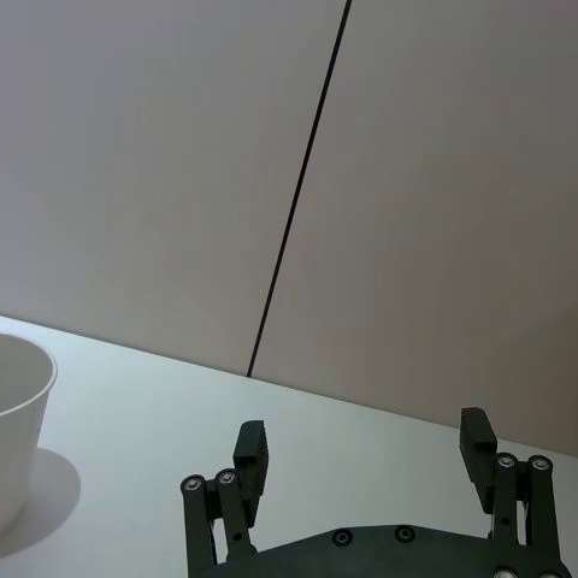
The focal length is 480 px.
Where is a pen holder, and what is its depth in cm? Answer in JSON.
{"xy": [0, 440], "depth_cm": 25.0}
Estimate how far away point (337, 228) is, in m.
0.438
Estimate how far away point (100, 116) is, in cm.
40.2
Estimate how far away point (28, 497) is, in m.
0.326
